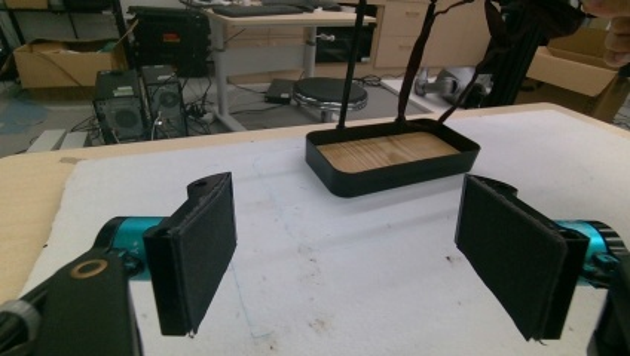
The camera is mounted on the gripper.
- Is point (x=406, y=183) less than 20 centimeters away from where the picture was taken?
1: Yes 2: No
- 2
- Point (x=208, y=285) or point (x=162, y=89), which one's closer?
1: point (x=162, y=89) 2: point (x=208, y=285)
- 2
- In this picture, how far from the camera is point (x=198, y=18)?
1: 32 centimeters 2: 63 centimeters 3: 124 centimeters 4: 244 centimeters
- 4
- Estimate the camera's range to point (x=314, y=107).
1: 124 centimeters 2: 230 centimeters
- 1
- What's the depth of point (x=574, y=143) in this frame?
1: 50 centimeters 2: 98 centimeters
- 1
- Give me the range from the camera to point (x=549, y=313).
1: 4 centimeters 2: 1 centimeter 3: 2 centimeters 4: 7 centimeters
- 4
